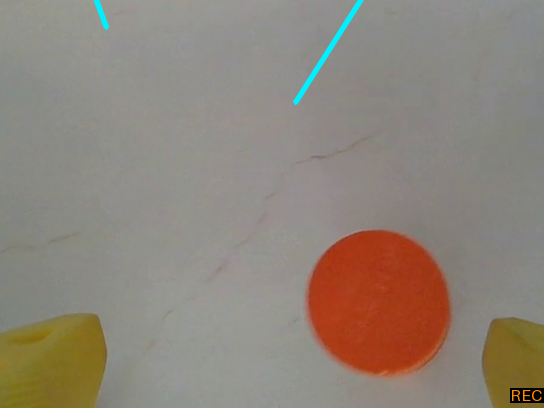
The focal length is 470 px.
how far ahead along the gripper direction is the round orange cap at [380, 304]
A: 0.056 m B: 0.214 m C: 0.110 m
A
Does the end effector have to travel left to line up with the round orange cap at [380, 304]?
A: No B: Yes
A
